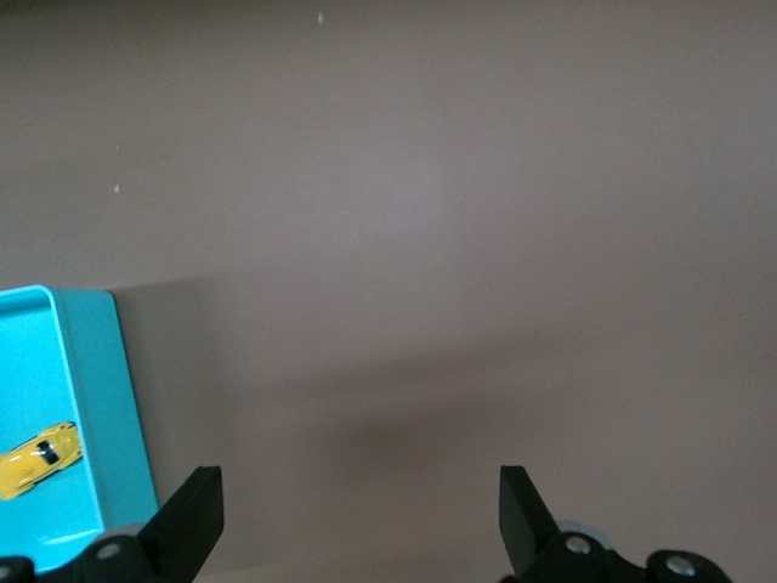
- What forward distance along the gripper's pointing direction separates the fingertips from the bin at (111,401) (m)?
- around 0.302 m
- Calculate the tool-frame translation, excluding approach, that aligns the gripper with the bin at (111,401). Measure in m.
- left: 0.274 m; down: 0.070 m
